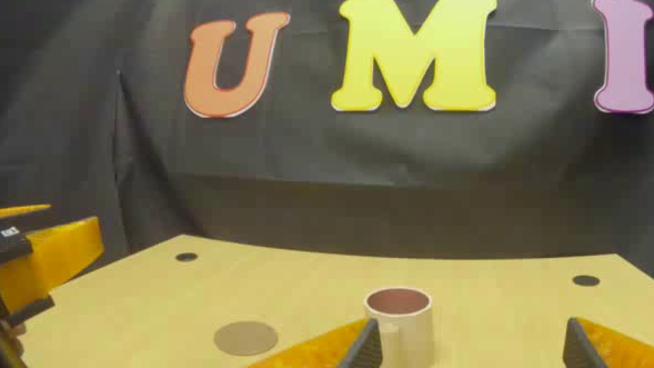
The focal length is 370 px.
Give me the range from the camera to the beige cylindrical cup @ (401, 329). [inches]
13.2 in.

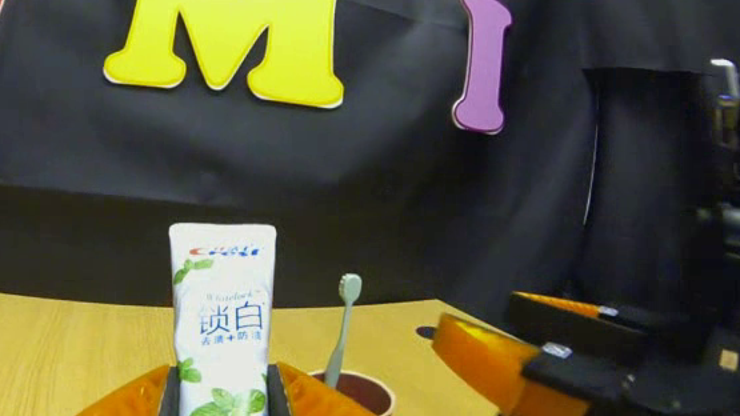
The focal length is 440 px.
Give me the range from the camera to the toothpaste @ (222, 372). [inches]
4.5 in.

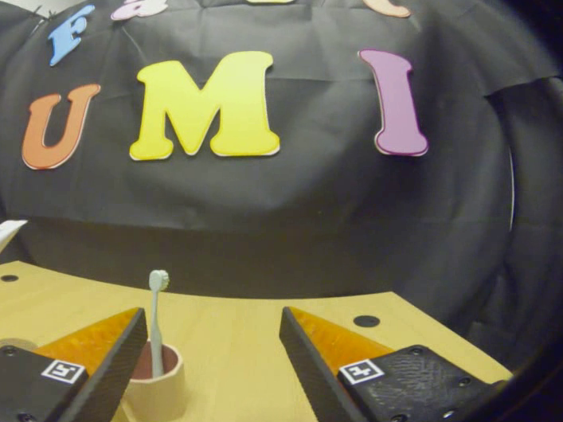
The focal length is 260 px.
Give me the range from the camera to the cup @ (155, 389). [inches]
5.8 in.

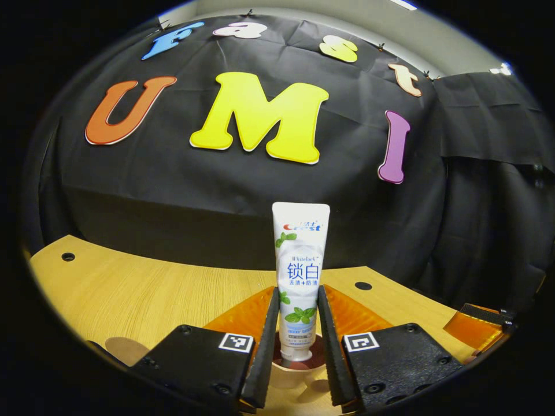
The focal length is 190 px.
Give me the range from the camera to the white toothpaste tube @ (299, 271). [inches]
4.6 in.

